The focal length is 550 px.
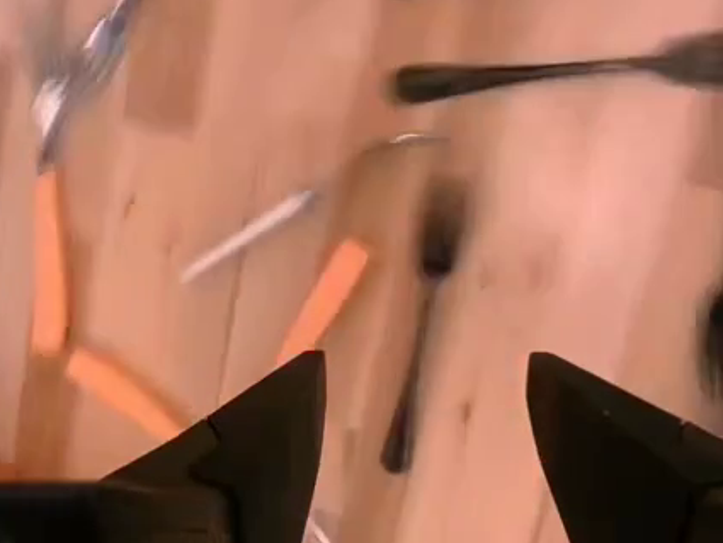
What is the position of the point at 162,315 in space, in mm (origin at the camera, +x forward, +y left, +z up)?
(340, 121, -27)

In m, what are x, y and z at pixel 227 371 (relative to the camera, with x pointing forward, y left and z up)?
(0.337, 0.081, -0.061)

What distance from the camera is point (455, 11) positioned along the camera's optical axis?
0.291 metres

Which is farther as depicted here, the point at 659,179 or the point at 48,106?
the point at 48,106

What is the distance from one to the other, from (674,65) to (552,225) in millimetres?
99

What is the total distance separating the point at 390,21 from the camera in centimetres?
29.7

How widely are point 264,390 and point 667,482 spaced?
0.056m

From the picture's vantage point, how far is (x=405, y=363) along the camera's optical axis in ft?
1.039

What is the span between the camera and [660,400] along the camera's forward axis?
0.963 ft

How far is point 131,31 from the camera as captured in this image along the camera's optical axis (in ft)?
1.061

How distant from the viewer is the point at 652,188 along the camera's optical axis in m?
0.283

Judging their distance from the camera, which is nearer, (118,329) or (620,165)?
(620,165)

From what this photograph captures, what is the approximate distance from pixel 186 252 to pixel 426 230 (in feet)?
0.469

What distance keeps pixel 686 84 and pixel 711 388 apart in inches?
6.29

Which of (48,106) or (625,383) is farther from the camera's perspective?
(48,106)

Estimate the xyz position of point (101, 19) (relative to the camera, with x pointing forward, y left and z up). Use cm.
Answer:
(32.5, 15.1, 14.6)

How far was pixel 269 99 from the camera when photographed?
0.314m

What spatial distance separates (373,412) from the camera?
0.323m

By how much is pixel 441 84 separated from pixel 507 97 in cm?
3.6

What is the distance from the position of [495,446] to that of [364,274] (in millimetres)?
123

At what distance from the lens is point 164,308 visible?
340 mm
